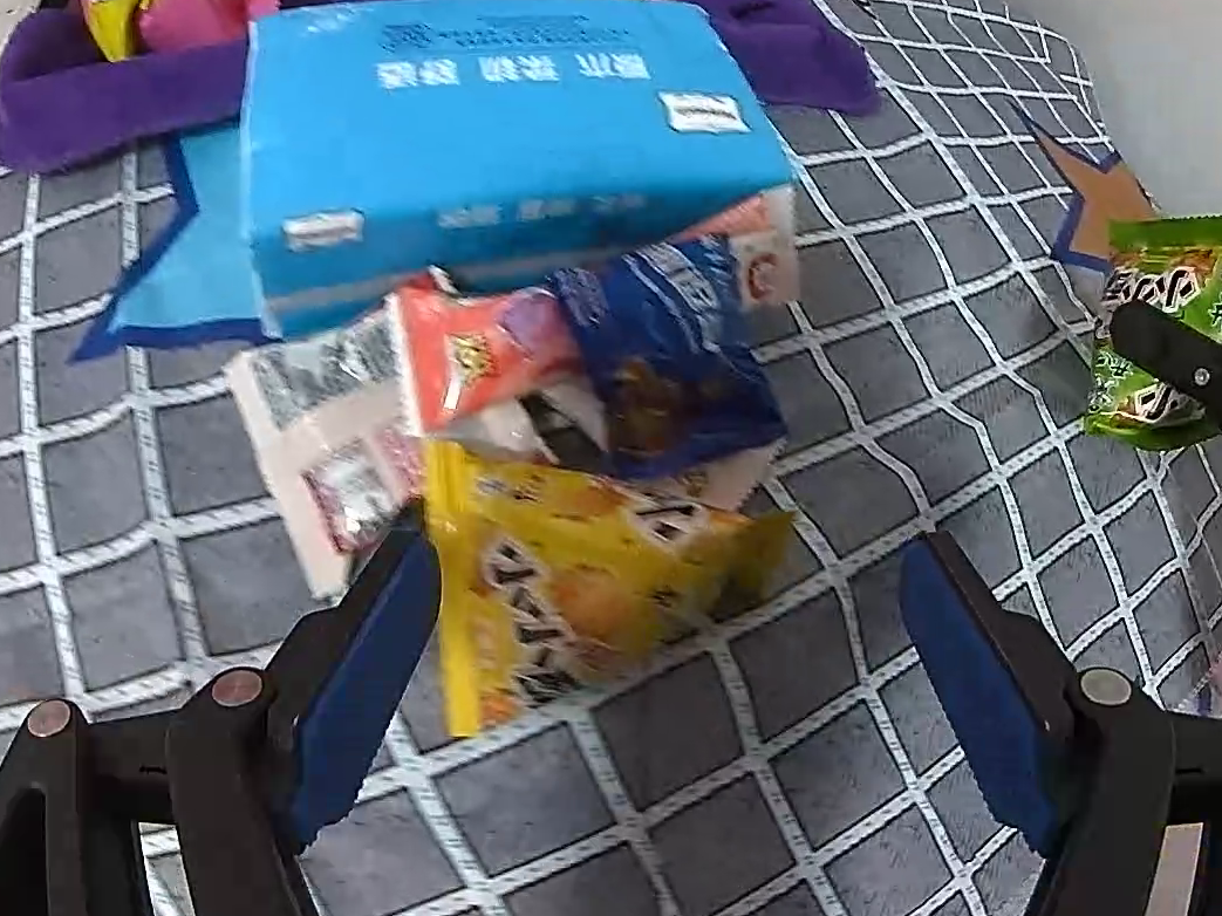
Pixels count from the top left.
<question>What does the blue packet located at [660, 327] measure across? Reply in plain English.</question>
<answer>Somewhere near 43 millimeters.</answer>
